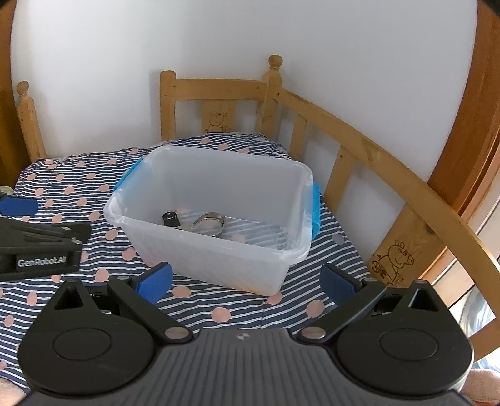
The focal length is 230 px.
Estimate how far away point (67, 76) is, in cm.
41.5
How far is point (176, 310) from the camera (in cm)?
29.5
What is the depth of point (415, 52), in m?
0.212
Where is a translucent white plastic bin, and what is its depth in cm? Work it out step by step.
Pixel: (266, 190)
Endpoints: (200, 279), (217, 150)
Size in the image = √((217 - 200)² + (279 - 150)²) = 130 px
Physical size ≈ 20.4 cm
Distance = focal length × physical size / size in the image = 230 × 20.4 / 130 = 36.1 cm
